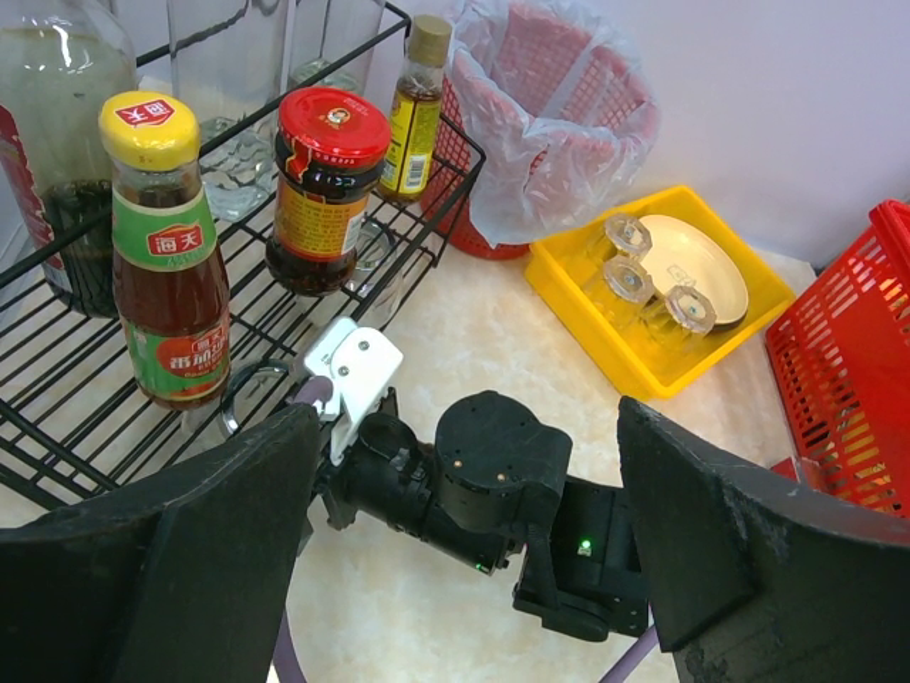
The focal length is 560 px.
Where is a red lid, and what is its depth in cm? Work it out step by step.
Location: (330, 127)
Endpoints: (283, 134), (388, 121)
Apparent size = sqrt((388 - 283)^2 + (134 - 121)^2) = 106 px
True size: about 6.5 cm
Distance = focal length * true size / apparent size = 560 * 6.5 / 106 = 34.3 cm
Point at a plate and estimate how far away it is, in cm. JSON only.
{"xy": [684, 256], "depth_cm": 83.9}
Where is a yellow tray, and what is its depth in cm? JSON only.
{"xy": [630, 370], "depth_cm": 62.8}
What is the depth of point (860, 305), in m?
0.665
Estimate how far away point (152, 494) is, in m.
0.085
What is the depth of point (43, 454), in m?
0.420
